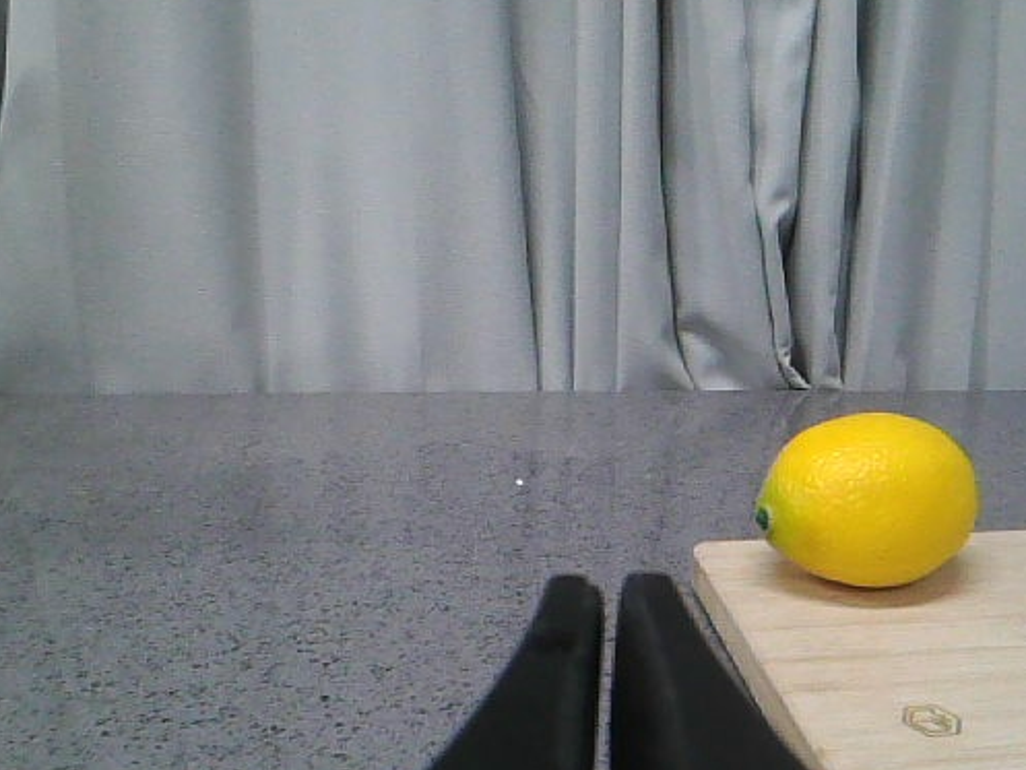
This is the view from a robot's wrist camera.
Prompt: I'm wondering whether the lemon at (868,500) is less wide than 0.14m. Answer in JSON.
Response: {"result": true}

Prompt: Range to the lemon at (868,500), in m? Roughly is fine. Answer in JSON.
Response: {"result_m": 0.36}

